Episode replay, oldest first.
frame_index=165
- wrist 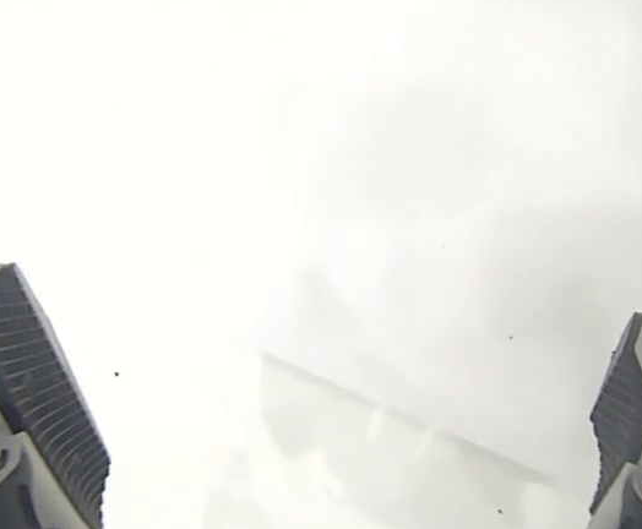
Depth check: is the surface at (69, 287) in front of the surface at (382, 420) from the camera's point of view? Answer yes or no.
no
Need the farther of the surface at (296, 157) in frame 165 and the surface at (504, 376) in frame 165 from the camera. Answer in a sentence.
Between the surface at (296, 157) in frame 165 and the surface at (504, 376) in frame 165, the object deeper in the scene is the surface at (296, 157) in frame 165.
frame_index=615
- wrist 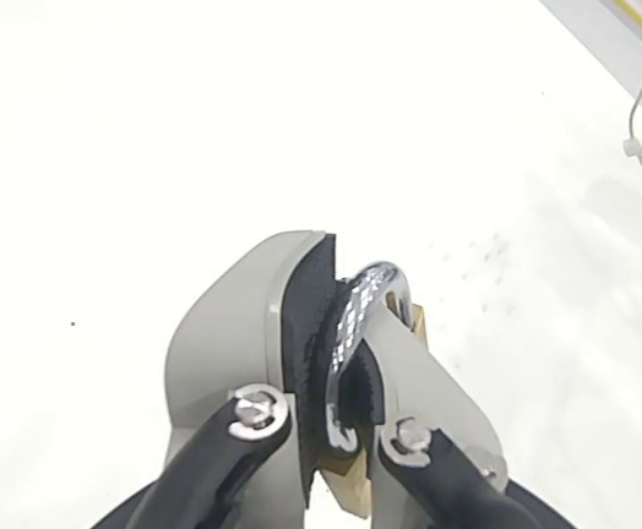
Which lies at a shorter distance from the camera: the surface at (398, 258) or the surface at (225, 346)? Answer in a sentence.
Between the surface at (398, 258) and the surface at (225, 346), the lens is nearest to the surface at (225, 346).
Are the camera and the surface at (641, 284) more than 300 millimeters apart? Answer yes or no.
yes
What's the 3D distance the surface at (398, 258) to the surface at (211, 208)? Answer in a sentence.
The surface at (398, 258) and the surface at (211, 208) sit about 120 millimeters from each other.
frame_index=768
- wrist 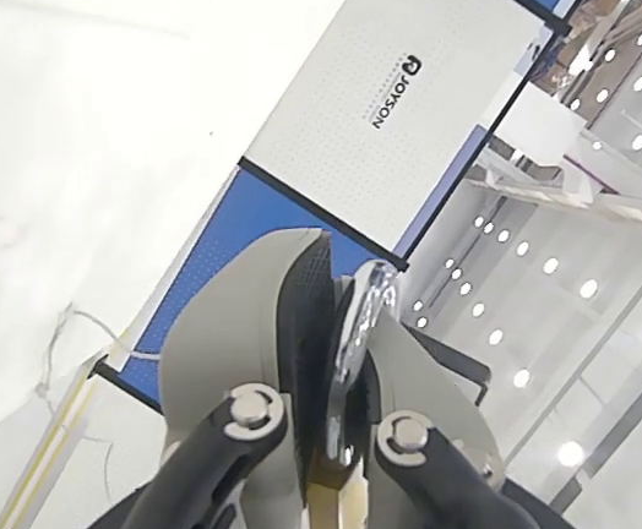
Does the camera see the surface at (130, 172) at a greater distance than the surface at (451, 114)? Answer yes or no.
no
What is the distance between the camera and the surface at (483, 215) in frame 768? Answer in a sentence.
From the lens, the surface at (483, 215) in frame 768 is about 8378 millimeters away.
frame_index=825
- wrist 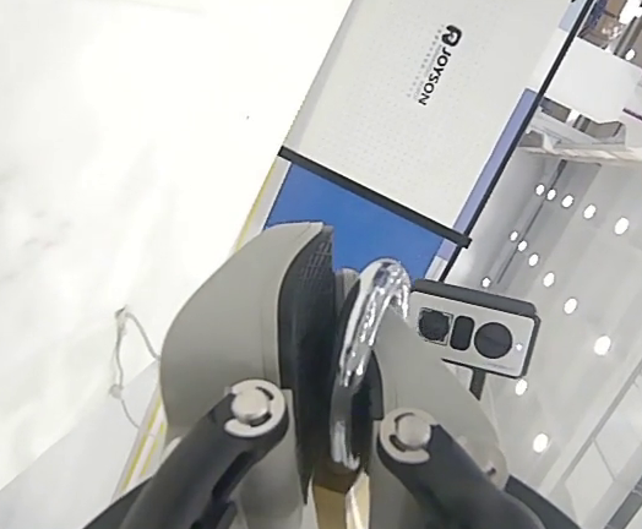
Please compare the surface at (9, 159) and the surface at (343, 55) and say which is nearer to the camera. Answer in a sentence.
When the surface at (9, 159) and the surface at (343, 55) are compared by distance to the camera, the closer is the surface at (9, 159).
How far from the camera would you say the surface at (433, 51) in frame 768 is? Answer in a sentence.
The camera sees the surface at (433, 51) in frame 768 at a depth of 2958 millimeters.
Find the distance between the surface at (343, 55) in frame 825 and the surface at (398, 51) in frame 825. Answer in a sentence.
Taking depth into account, the surface at (343, 55) in frame 825 and the surface at (398, 51) in frame 825 are 289 millimeters apart.
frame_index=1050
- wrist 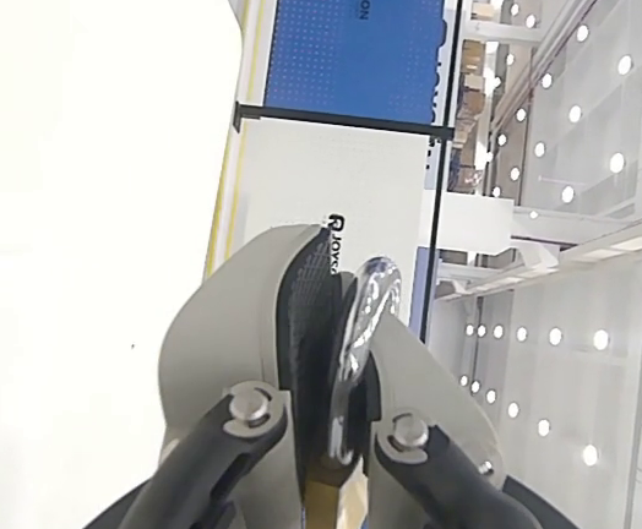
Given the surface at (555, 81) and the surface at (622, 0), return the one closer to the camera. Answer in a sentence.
Of the surface at (622, 0) and the surface at (555, 81), the one nearer the lens is the surface at (622, 0).
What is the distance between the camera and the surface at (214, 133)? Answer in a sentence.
From where the picture was taken, the surface at (214, 133) is about 557 millimeters away.
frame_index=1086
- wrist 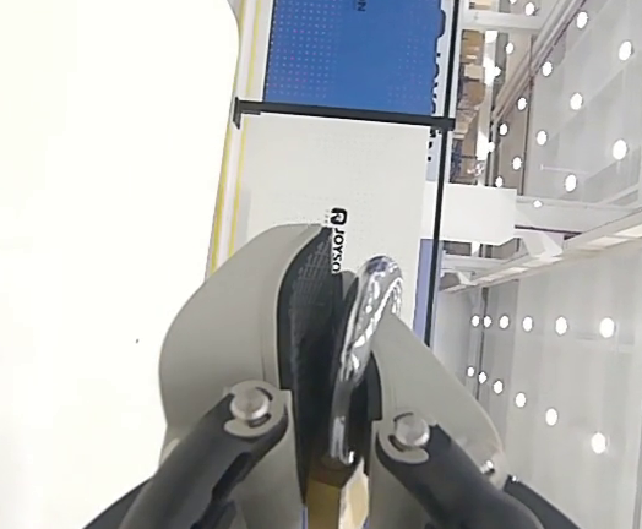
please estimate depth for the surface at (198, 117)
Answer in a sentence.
As far as I can tell, the surface at (198, 117) is 508 millimeters from the camera.
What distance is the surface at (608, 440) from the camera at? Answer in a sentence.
Along the camera's viewing axis, the surface at (608, 440) is 7042 millimeters out.
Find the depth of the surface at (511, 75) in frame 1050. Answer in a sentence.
Along the camera's viewing axis, the surface at (511, 75) in frame 1050 is 7613 millimeters out.
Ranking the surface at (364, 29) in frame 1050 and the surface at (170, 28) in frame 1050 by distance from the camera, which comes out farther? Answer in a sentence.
Comparing the surface at (170, 28) in frame 1050 and the surface at (364, 29) in frame 1050, the more distant object is the surface at (364, 29) in frame 1050.
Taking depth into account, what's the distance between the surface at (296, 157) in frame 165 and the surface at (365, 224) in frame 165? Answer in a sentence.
The actual distance between the surface at (296, 157) in frame 165 and the surface at (365, 224) in frame 165 is close to 32 millimeters.
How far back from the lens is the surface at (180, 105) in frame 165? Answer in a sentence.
The z-distance from the camera to the surface at (180, 105) in frame 165 is 209 millimeters.
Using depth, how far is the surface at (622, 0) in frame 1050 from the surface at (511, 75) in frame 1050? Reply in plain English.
Straight-line distance, the surface at (622, 0) in frame 1050 to the surface at (511, 75) in frame 1050: 1593 millimeters.
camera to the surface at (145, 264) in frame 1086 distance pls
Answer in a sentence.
The camera is separated from the surface at (145, 264) in frame 1086 by 437 millimeters.
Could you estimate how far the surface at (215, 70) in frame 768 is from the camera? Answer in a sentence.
Seen from the camera, the surface at (215, 70) in frame 768 lies at a depth of 394 millimeters.
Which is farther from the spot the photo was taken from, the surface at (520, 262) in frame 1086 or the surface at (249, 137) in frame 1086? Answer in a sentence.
Comparing how far the surface at (520, 262) in frame 1086 and the surface at (249, 137) in frame 1086 are from the camera, the farther is the surface at (520, 262) in frame 1086.
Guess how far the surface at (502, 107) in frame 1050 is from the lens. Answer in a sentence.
Measured from the camera, the surface at (502, 107) in frame 1050 is 7645 millimeters away.
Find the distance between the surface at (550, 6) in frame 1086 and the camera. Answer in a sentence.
The distance between the lens and the surface at (550, 6) in frame 1086 is 7108 millimeters.
